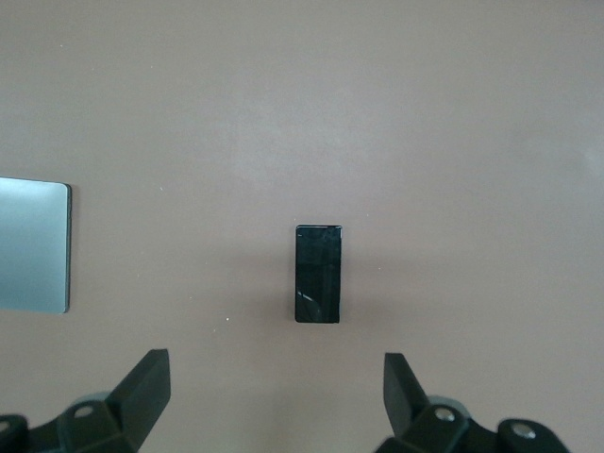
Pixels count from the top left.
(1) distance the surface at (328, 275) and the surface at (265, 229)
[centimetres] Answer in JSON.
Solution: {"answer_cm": 12.3}
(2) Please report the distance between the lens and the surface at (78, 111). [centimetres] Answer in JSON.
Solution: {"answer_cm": 56.5}
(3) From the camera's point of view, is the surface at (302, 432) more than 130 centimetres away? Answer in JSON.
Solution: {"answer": false}
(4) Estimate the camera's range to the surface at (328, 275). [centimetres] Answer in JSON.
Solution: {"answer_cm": 57.8}
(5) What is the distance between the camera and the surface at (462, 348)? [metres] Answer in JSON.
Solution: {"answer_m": 0.595}
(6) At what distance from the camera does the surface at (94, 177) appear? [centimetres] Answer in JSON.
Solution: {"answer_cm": 57.5}
